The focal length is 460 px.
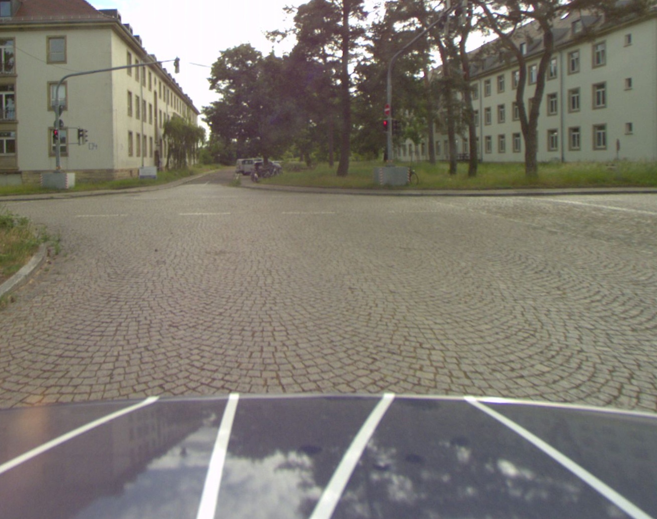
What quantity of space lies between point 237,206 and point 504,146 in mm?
49750

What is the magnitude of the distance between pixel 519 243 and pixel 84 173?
100 ft

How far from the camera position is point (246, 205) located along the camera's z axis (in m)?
16.2

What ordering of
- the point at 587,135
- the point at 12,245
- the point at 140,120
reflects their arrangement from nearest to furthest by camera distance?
the point at 12,245
the point at 140,120
the point at 587,135

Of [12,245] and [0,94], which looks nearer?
[12,245]

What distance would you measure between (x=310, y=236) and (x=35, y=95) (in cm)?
3052

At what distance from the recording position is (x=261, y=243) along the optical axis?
9.04m

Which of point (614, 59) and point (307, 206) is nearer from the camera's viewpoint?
point (307, 206)

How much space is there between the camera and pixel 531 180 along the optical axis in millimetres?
23604

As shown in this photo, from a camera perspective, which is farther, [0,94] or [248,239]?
[0,94]

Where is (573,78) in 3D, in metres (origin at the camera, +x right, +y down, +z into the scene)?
(21.88, -16.90, 45.18)

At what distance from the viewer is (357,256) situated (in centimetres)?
824

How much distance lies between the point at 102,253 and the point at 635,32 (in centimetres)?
4442

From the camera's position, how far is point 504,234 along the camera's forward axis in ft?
36.6

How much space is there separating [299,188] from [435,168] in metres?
19.0

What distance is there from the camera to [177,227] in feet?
36.0

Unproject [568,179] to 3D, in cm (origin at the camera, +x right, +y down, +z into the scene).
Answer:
(1084, -395, 2389)

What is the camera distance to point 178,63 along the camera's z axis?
71.9 feet

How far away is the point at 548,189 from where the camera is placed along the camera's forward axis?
75.0 feet

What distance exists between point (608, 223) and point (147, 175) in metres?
27.9

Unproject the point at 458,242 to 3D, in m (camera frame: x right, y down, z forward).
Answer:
(2.41, -0.39, 9.86)

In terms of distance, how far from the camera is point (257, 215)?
13.6 meters

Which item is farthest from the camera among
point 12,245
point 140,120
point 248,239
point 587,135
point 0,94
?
point 587,135
